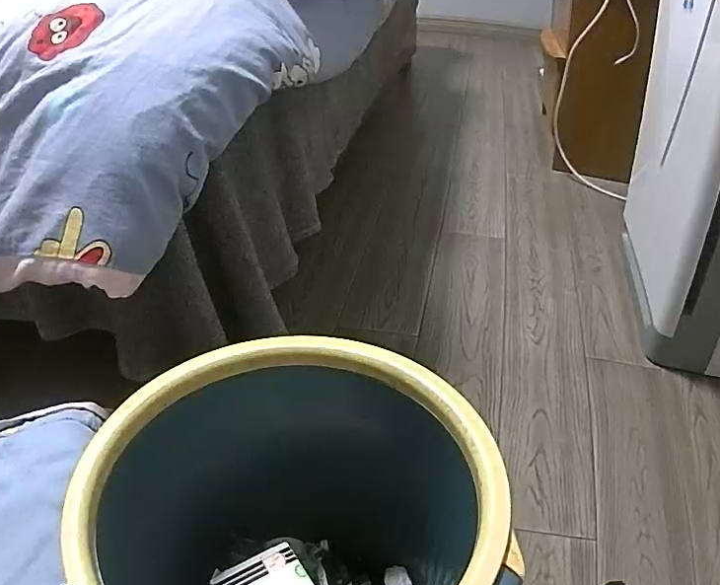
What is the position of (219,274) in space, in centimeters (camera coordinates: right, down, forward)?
(-13.4, -2.0, 57.5)

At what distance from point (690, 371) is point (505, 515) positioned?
2.048ft

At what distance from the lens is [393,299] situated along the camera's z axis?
915mm

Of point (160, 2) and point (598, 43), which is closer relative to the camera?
point (160, 2)

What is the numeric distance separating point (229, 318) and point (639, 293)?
648mm

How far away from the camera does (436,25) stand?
2745mm

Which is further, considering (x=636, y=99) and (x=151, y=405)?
(x=636, y=99)

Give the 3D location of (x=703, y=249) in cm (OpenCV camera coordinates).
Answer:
(43.2, -7.6, 68.5)

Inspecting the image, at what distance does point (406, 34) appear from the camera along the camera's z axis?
1.783 meters

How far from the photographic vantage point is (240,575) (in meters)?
0.419

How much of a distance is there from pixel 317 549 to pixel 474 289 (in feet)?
1.800

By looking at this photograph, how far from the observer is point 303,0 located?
0.674m

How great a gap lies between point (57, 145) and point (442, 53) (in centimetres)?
215.7

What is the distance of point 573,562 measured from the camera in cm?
54.7

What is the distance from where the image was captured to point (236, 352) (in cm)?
41.3

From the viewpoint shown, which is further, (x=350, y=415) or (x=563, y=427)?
(x=563, y=427)

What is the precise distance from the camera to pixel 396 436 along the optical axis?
41.2 centimetres
